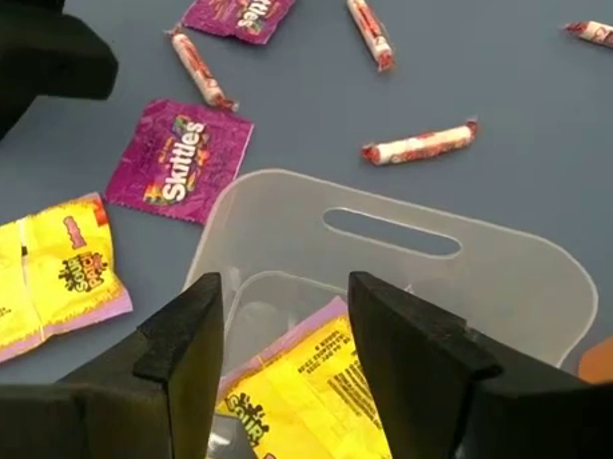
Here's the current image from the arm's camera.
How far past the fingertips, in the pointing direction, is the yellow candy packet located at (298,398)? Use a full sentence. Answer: To be level with the yellow candy packet located at (298,398), the gripper must still advance 4.2 centimeters.
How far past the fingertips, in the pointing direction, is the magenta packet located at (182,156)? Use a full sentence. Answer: To be level with the magenta packet located at (182,156), the gripper must still advance 16.7 centimeters.
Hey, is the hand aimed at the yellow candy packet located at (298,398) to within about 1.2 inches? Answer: no
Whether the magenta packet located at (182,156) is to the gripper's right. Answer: no
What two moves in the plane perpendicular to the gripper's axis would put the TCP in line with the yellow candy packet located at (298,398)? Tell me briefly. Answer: The gripper should go 1.2 centimeters right and 7.0 centimeters down.
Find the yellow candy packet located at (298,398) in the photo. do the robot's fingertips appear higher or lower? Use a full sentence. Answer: The robot's fingertips are higher in the photo.
